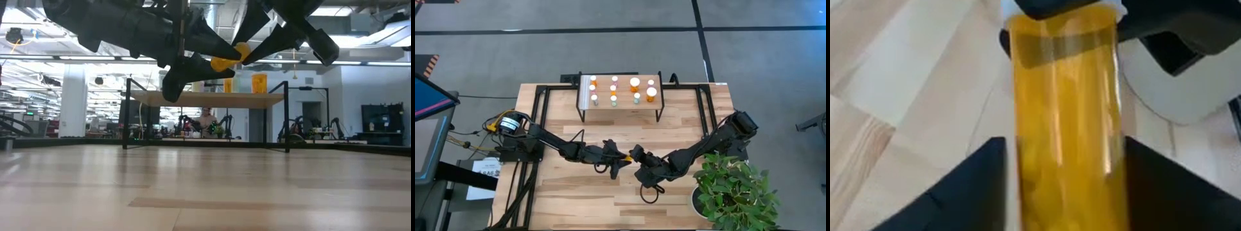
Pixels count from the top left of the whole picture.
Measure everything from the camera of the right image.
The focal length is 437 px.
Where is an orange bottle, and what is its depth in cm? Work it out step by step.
Pixel: (1071, 157)
Endpoints: (1017, 156), (1122, 150)
Apparent size = √((1122 − 1017)² + (156 − 150)²) = 105 px
Real size ≈ 2.1 cm
Depth = focal length × real size / apparent size = 437 × 2.1 / 105 = 8.7 cm
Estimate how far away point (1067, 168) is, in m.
0.08
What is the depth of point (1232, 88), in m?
0.38
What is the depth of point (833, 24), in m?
0.29
